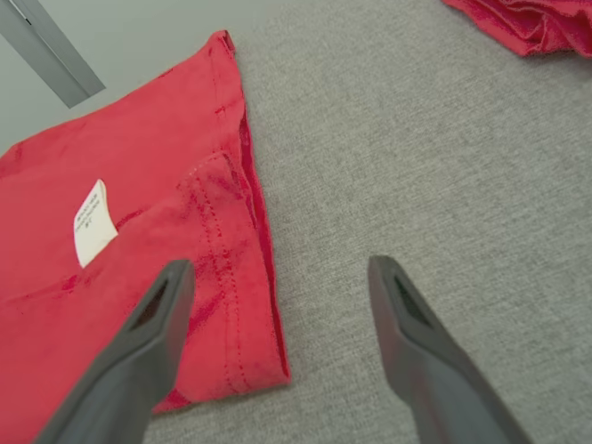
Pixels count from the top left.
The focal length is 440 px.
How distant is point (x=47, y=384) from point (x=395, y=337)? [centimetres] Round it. 15 cm
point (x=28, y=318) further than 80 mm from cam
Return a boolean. true
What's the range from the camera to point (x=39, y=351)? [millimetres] 178 mm
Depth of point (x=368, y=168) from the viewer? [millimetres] 187 mm
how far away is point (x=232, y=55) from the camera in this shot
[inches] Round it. 11 in
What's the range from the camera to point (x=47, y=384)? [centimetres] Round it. 17 cm
